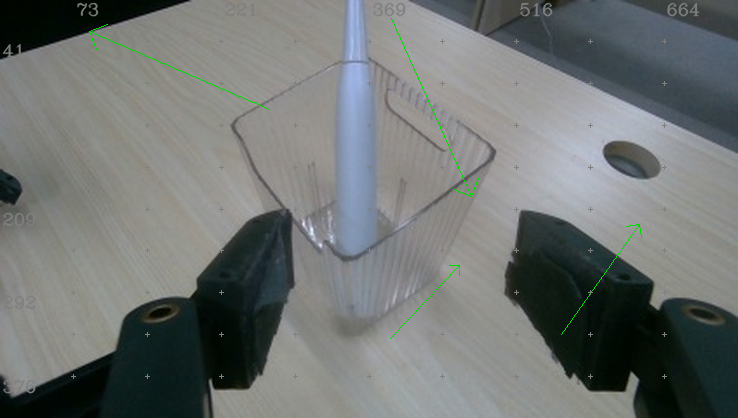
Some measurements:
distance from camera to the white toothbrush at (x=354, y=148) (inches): 8
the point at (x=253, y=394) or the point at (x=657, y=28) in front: point at (x=253, y=394)
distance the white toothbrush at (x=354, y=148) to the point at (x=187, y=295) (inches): 6
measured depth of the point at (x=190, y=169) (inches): 13
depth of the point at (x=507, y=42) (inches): 65
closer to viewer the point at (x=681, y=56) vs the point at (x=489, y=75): point at (x=489, y=75)
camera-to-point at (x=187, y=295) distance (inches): 10
